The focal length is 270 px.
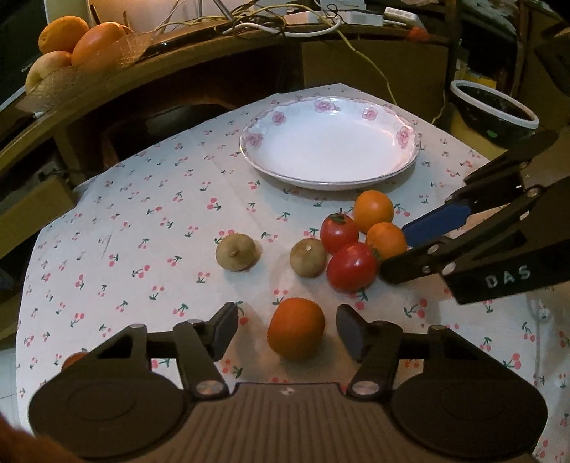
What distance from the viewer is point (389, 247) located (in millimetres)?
164

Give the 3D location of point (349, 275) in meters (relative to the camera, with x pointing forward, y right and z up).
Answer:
(0.158, 0.038, -0.017)

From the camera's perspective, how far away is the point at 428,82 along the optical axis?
486mm

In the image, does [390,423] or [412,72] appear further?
[412,72]

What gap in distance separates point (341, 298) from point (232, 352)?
78 mm

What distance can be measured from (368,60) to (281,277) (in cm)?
43.6

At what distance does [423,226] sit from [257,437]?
0.561ft

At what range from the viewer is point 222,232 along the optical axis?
218 mm

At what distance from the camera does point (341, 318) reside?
0.130 metres

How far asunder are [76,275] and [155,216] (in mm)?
105

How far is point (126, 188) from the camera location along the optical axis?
282 millimetres

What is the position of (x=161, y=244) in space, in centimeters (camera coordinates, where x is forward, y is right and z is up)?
(21.6, -11.1, 0.2)

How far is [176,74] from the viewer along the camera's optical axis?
0.385 metres

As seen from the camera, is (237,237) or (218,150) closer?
(237,237)

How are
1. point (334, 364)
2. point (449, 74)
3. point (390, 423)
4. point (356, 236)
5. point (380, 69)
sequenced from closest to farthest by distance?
point (390, 423)
point (334, 364)
point (356, 236)
point (380, 69)
point (449, 74)

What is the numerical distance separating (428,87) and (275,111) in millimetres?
474

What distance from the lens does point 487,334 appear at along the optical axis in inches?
5.30

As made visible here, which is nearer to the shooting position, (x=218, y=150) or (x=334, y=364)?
(x=334, y=364)

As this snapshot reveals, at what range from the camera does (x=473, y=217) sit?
0.197 metres

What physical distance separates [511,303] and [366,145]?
21.1 cm

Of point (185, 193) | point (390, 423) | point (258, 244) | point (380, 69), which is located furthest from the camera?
point (380, 69)

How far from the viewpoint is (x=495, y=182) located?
12.1 centimetres

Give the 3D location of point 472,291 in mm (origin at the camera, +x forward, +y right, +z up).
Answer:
(92, 79, -19)
